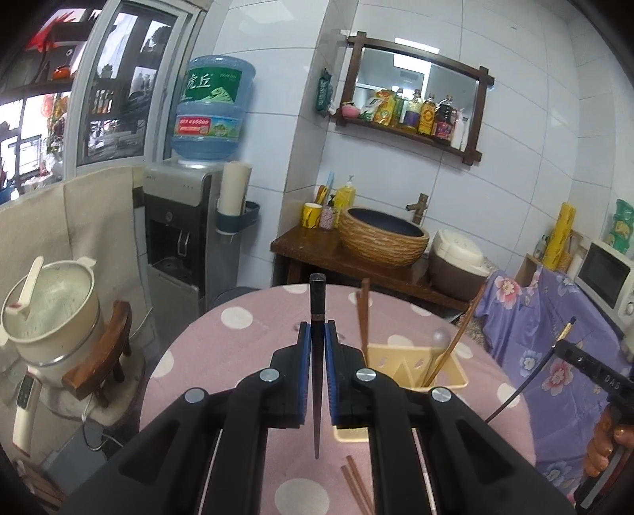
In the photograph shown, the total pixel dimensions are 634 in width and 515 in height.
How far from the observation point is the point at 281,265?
3.423 feet

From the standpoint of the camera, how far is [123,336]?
0.34m

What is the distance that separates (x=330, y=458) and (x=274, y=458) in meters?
0.08

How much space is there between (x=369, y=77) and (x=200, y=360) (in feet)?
4.41

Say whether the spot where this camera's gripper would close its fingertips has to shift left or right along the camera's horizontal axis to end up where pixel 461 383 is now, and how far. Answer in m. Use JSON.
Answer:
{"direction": "right", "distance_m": 0.184}

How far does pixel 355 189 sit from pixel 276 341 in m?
0.91

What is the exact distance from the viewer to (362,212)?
110.1 cm

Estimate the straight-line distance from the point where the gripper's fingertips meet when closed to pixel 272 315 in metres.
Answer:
0.42

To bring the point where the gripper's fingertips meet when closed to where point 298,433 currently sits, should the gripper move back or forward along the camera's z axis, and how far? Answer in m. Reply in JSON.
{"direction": "forward", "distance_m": 0.164}

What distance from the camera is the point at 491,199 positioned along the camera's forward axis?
0.99 metres

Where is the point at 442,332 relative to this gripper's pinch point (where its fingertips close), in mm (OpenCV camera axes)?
(172, 56, 165)

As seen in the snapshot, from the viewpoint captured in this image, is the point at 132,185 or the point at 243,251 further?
the point at 243,251

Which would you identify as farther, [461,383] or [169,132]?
[169,132]

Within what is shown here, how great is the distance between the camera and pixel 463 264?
2.313 feet

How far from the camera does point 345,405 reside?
0.208 feet

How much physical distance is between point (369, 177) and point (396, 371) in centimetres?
104.3

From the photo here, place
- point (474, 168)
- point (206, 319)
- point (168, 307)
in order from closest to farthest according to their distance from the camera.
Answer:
point (206, 319) < point (168, 307) < point (474, 168)

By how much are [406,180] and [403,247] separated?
0.47 m

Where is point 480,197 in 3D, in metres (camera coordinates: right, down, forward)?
(0.837, -0.354, 1.013)

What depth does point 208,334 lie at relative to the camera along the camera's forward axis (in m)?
0.43

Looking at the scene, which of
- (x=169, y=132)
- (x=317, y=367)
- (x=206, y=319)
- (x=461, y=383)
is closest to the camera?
(x=317, y=367)

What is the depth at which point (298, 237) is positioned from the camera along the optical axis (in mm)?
1008

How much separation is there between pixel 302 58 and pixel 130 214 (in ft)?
2.85

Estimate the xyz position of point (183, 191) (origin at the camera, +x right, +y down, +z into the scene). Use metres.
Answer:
(-0.425, -0.237, 0.658)

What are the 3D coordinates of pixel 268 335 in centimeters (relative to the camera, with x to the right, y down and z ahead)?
(-9.9, 13.9, 47.3)

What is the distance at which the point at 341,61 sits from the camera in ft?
2.96

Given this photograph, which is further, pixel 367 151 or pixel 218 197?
pixel 367 151
